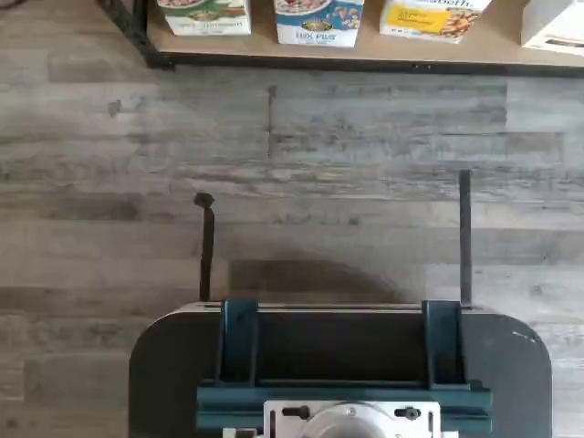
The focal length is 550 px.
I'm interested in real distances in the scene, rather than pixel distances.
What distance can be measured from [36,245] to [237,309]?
540 mm

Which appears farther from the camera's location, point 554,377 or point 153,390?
point 554,377

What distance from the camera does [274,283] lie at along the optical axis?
3.245 feet

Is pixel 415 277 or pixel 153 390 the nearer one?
pixel 153 390

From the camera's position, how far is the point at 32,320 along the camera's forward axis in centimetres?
99.8

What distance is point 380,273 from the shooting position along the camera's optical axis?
3.226 ft

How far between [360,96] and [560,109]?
0.35m

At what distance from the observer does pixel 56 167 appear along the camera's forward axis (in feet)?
3.29

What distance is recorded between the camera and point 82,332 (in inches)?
39.24

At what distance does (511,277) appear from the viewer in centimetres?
97.8

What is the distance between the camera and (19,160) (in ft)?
3.29

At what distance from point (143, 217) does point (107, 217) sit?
0.216 feet

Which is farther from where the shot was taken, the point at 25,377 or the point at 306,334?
the point at 25,377

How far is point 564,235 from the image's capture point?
3.205 ft

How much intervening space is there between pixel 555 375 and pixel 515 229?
10.42 inches

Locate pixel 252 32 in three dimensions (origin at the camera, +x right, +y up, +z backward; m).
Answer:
(-0.079, 0.326, -0.916)

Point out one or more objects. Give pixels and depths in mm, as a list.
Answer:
- bottom shelf (366, 53): 916 mm
- dark mount (342, 364): 665 mm

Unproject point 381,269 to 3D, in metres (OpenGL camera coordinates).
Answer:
(0.147, -0.073, -0.983)
